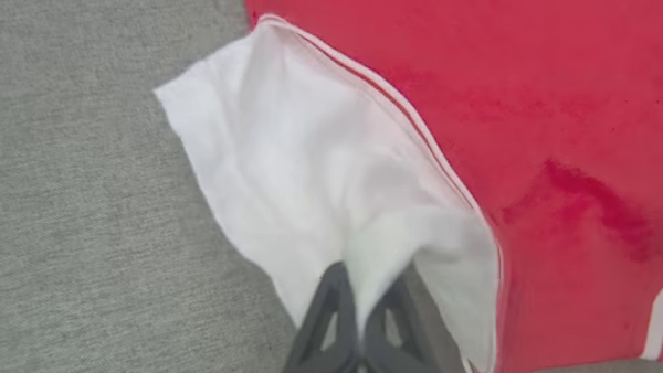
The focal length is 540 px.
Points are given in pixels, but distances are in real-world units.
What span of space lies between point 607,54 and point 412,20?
0.098 m

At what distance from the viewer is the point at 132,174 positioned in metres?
0.199

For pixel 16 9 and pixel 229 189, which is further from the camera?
pixel 16 9

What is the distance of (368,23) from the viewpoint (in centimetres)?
24.7

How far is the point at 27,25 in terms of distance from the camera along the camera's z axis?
22.4 cm

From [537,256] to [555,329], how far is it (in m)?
0.028

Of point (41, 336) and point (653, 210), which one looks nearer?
point (41, 336)

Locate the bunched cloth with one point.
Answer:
(370, 281)

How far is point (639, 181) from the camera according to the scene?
0.220 meters

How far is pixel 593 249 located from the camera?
20.5 centimetres

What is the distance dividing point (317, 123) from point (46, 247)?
0.097 meters

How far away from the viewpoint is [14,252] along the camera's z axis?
0.599 ft

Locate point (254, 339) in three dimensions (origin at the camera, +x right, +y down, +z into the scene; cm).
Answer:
(-2.5, 5.1, 18.0)

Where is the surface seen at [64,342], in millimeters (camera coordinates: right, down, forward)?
(-83, 49, 173)

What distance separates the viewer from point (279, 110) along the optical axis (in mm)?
181

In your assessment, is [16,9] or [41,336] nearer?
[41,336]

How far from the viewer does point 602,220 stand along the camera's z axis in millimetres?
213

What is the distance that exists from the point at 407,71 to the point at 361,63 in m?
0.020
